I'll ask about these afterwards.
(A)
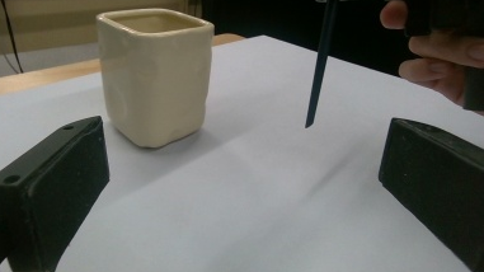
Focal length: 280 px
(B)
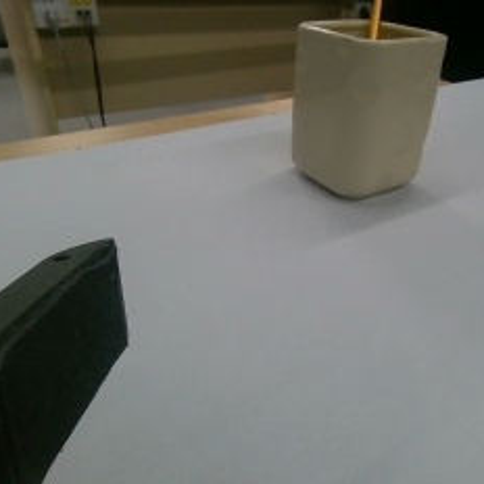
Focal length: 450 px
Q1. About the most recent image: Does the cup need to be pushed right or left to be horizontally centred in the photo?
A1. left

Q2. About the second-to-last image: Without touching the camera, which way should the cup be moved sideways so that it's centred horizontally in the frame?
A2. right

